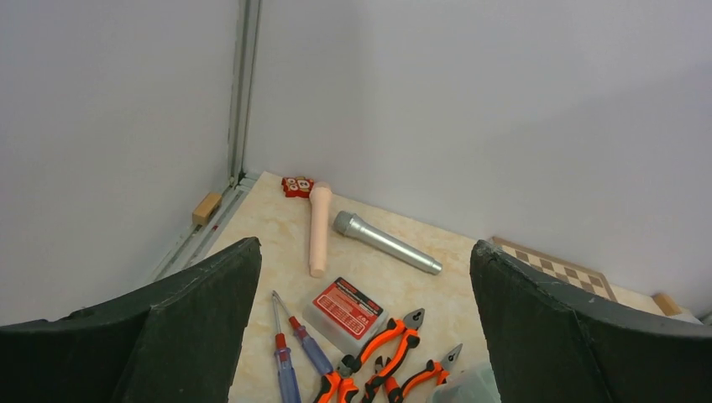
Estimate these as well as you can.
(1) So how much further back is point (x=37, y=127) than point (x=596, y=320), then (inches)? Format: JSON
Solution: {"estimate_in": 9.5}
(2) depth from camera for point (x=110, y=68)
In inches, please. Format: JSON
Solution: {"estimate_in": 14.6}
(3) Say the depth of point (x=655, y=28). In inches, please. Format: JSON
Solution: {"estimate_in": 22.4}
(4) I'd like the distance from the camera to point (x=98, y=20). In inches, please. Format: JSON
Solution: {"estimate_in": 13.3}
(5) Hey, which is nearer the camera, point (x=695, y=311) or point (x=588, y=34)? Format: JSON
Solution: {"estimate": "point (x=588, y=34)"}
